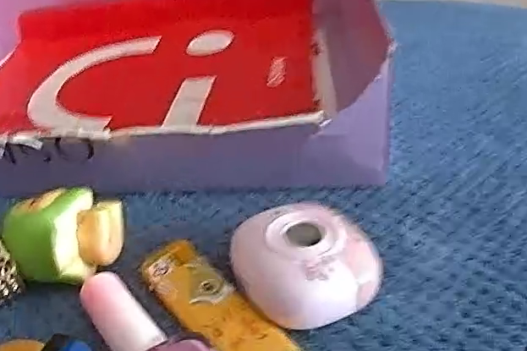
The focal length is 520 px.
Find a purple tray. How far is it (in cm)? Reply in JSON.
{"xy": [136, 166], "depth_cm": 22.0}
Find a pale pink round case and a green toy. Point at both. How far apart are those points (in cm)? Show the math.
Pale pink round case: at (305, 263), depth ≈ 16.7 cm
Green toy: at (52, 233), depth ≈ 16.8 cm
Difference across the image ≈ 9.0 cm
Depth difference = 16.8 - 16.7 = 0.1 cm
Total distance = √(difference across the image² + depth difference²) = √(9.0² + 0.1²) = 9.0 cm
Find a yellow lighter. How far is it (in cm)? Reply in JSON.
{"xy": [229, 326], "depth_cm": 16.4}
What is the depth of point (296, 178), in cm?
23.0
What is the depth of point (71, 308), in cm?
18.0
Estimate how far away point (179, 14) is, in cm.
38.8
